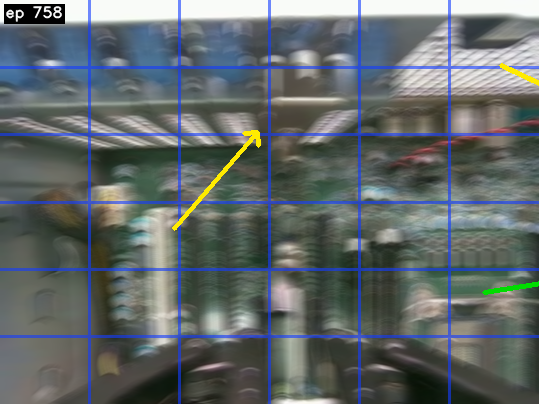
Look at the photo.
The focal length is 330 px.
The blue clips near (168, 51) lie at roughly 9.1 centimetres from the camera.
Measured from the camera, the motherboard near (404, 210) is 21.4 centimetres away.
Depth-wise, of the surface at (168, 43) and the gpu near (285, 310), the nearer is the surface at (168, 43).
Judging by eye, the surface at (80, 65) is 9.2 centimetres from the camera.
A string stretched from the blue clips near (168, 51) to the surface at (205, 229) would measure 13.7 centimetres.
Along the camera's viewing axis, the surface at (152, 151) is 21.3 centimetres out.
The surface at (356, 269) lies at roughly 19.6 centimetres from the camera.
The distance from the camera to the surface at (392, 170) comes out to 21.3 centimetres.
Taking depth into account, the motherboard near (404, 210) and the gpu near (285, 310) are 12.2 centimetres apart.
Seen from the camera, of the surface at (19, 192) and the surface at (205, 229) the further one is the surface at (205, 229).
